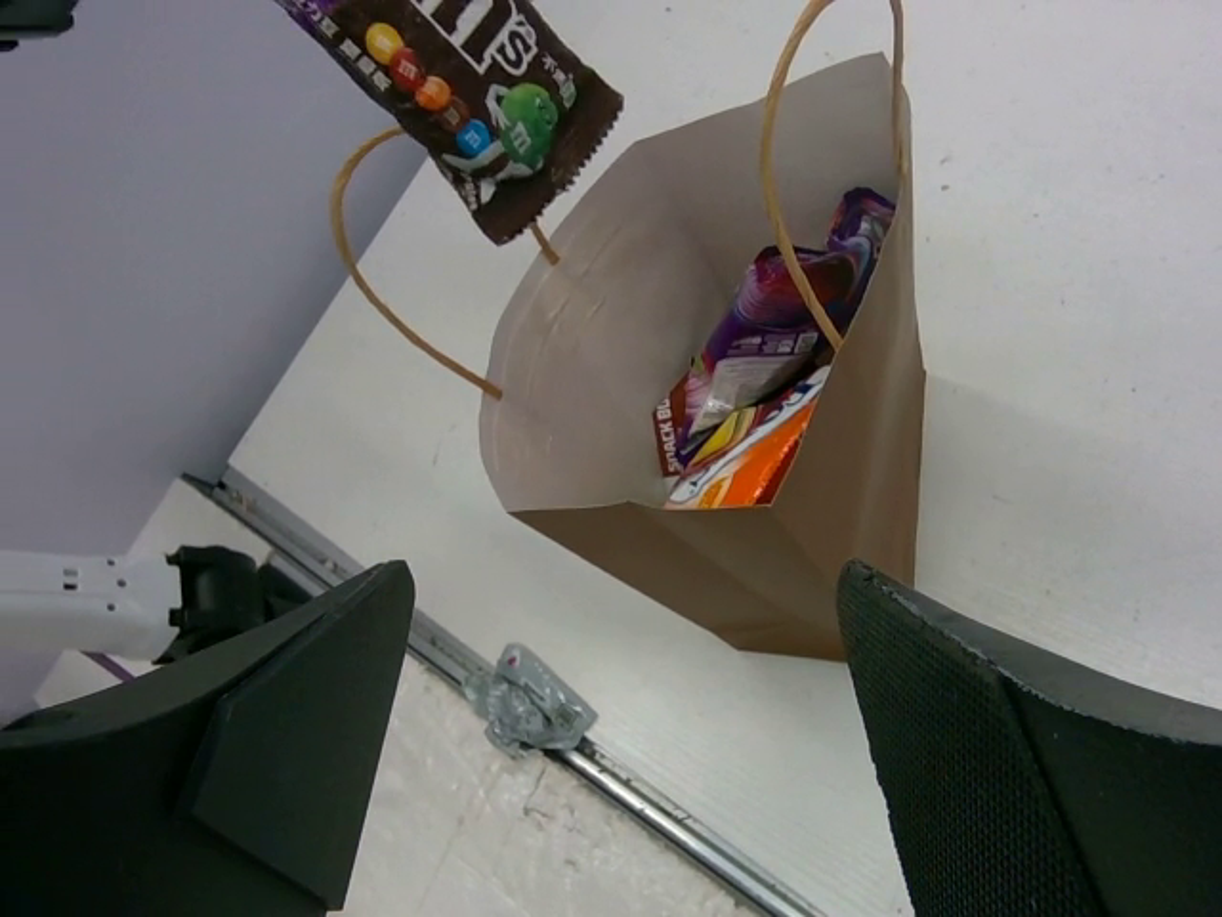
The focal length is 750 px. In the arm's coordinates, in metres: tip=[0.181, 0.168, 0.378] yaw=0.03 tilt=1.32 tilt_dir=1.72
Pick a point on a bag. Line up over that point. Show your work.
Bag: at (600, 329)
Going straight down, the gripper lands at: (876, 721)
Gap right in the image ≈ -0.082 m
Gap up in the image ≈ 0.172 m
Image right, in the arm's axes = (cos(yaw), sin(yaw)) = (cos(0.03), sin(0.03)) = (1.000, 0.030)
Image up, in the arm's axes = (-sin(yaw), cos(yaw)) = (-0.030, 1.000)
Move = gap right × image right + gap up × image up = -0.082 × (1.000, 0.030) + 0.172 × (-0.030, 1.000) = (-0.087, 0.170) m
Target = tip + move = (0.181, 0.168) + (-0.087, 0.170) = (0.094, 0.338) m
Distance to move = √((-0.087)² + 0.170²) = 0.191 m
Lined up before moving (within 0.02 m)? 0.191 ≥ 0.02, so no
